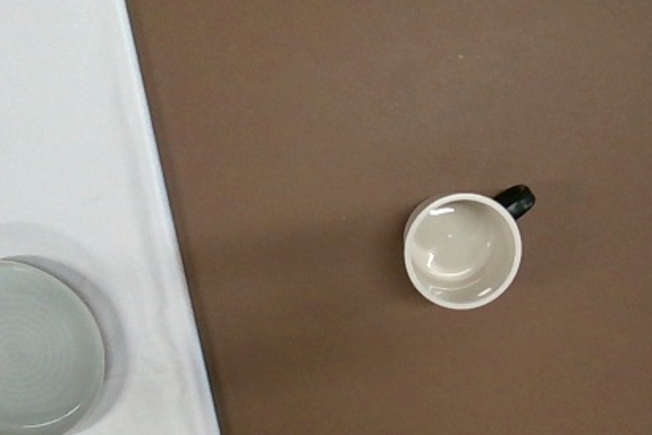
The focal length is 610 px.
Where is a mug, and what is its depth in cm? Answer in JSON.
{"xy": [461, 252], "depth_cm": 57.7}
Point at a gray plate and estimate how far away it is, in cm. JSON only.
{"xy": [5, 348], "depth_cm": 57.5}
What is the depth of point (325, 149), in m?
0.559
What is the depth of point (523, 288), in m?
0.588
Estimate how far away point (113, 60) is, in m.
0.534
